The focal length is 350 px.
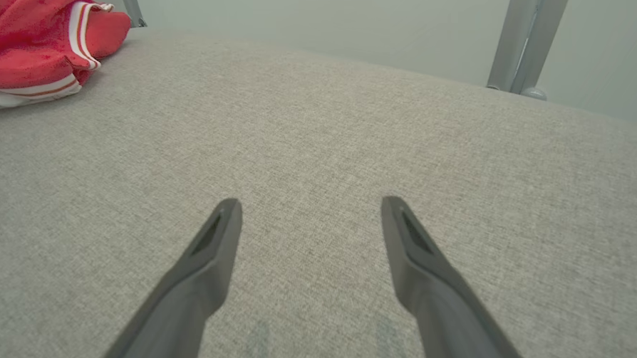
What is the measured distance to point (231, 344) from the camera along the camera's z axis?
0.447 ft

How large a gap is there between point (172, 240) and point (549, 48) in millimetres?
559

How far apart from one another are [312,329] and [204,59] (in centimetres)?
30.5

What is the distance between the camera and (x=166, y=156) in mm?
227

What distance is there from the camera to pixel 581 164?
0.682ft

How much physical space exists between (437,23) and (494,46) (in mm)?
91

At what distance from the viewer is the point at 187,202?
19.3 cm

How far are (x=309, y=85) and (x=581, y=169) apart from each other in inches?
7.71

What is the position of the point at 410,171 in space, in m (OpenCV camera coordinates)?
(0.053, -0.004, 0.207)

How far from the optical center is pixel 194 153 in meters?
0.227

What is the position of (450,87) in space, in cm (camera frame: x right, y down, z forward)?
(10.5, -7.3, 28.4)

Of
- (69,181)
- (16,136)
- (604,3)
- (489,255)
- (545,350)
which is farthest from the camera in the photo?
(604,3)

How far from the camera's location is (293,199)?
192mm

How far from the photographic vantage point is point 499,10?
50.2 centimetres

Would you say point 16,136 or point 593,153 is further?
point 16,136

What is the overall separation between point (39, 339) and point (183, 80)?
0.777ft

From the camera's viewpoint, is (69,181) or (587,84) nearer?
(69,181)

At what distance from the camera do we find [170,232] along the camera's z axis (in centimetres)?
17.7

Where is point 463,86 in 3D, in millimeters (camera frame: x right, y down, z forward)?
(115, -74, 285)

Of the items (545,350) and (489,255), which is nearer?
(545,350)

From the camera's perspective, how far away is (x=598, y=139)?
0.747 feet

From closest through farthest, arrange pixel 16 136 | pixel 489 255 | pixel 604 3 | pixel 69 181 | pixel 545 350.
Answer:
pixel 545 350
pixel 489 255
pixel 69 181
pixel 16 136
pixel 604 3

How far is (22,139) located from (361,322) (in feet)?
0.927
